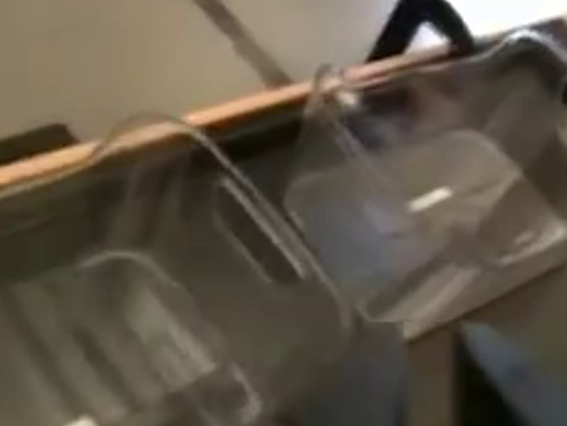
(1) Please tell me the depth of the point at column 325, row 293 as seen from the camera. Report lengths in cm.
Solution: Approximately 54.1 cm.
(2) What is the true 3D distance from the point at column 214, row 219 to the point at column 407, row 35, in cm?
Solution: Approximately 33.0 cm.
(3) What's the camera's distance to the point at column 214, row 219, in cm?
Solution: Approximately 55.3 cm.
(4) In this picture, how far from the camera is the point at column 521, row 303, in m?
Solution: Approximately 0.595 m.
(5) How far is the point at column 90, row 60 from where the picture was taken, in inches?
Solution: Approximately 70.4 in.
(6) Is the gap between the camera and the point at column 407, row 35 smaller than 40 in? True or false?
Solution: True.
